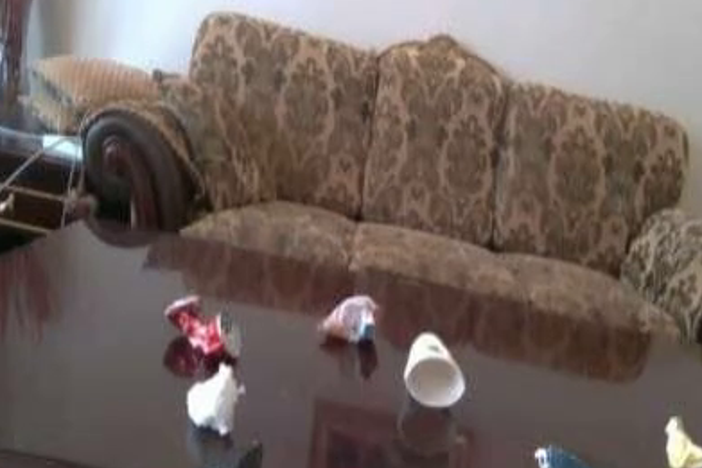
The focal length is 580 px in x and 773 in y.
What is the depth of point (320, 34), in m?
2.634
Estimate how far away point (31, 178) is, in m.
1.903
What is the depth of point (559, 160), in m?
2.356
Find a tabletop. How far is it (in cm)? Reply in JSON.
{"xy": [4, 348], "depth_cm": 76.3}
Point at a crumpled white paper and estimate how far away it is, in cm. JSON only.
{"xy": [218, 400], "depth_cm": 68.2}
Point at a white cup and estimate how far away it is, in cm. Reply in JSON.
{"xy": [431, 372], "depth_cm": 85.9}
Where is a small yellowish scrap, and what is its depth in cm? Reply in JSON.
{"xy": [684, 449], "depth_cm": 83.0}
